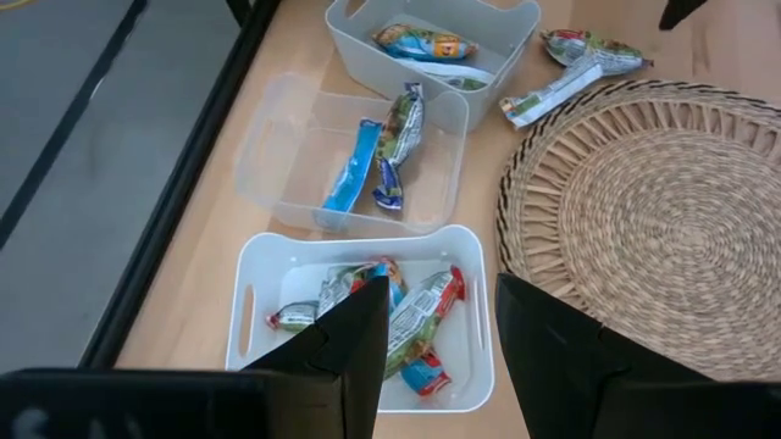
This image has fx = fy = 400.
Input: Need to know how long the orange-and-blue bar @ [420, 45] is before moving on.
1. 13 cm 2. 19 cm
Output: 1.
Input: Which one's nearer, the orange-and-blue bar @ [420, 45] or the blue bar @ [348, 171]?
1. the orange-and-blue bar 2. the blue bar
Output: 2.
